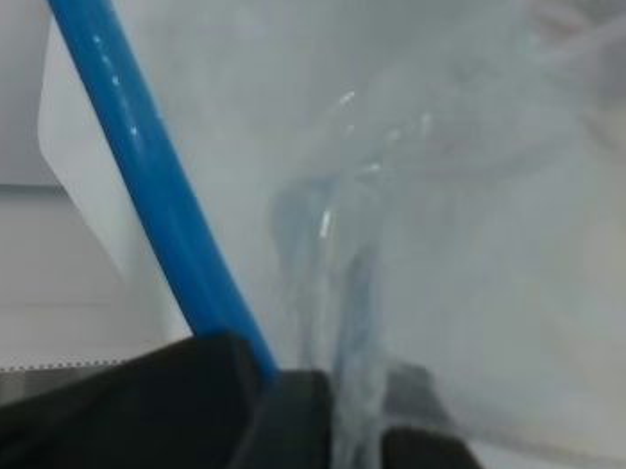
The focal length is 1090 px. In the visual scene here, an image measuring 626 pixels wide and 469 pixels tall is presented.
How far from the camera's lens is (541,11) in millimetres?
332

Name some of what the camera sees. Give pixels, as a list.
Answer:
- blue strip (97, 61)

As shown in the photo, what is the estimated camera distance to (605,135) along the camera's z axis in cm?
30.9

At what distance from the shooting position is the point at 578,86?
1.040ft

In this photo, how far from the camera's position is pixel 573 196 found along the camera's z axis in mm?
313

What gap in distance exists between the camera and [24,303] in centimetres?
138.7

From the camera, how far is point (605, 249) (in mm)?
305

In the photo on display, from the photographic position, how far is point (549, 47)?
32.7 cm

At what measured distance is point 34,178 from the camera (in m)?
0.981
